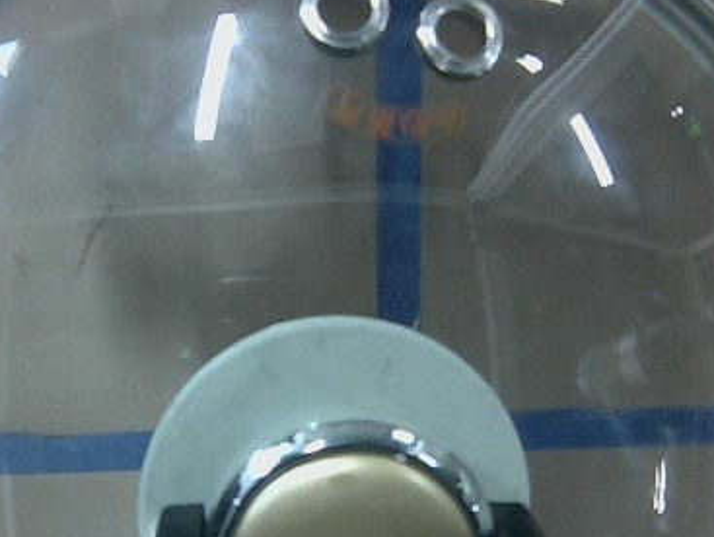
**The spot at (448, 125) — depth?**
21 cm

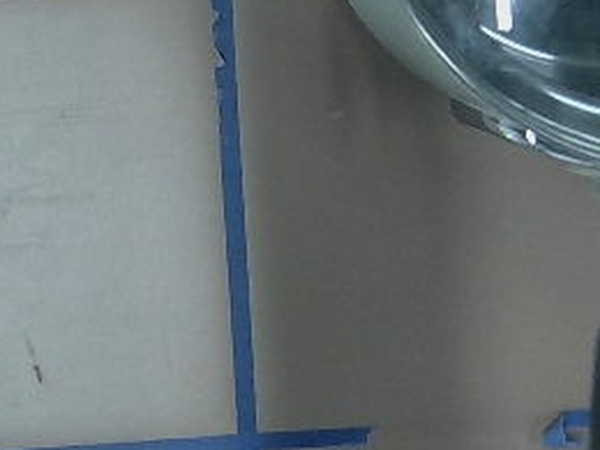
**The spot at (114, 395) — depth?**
54 cm

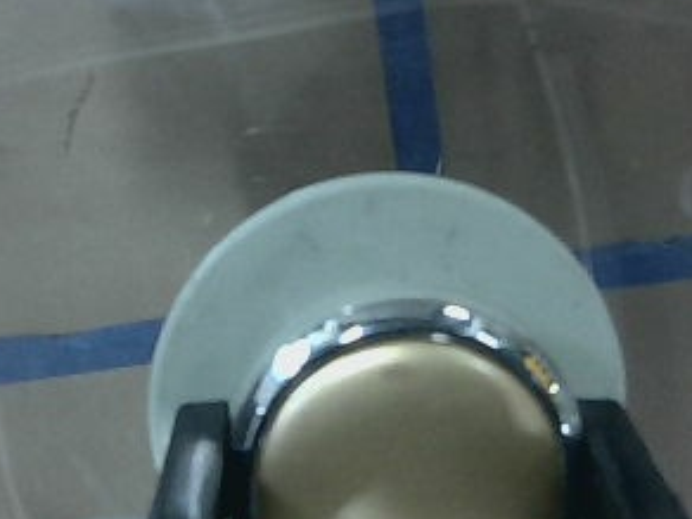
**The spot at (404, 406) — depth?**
14 cm

